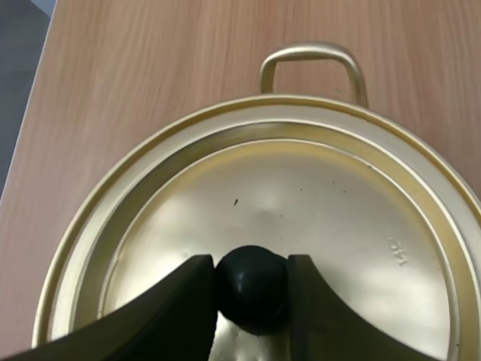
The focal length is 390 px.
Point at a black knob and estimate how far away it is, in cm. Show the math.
Pixel: (251, 277)
Edges: (250, 246), (250, 332)
Span in pixels = 332 - 246 = 86 px
Actual span: about 2.6 cm
Depth = focal length * actual span / span in pixels = 390 * 2.6 / 86 = 11.8 cm
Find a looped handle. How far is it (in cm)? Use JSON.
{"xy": [302, 51], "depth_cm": 18.3}
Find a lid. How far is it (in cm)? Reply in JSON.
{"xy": [316, 177], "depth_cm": 15.6}
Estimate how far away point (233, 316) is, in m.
0.116
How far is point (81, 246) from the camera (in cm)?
14.9
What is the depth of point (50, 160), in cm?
29.9
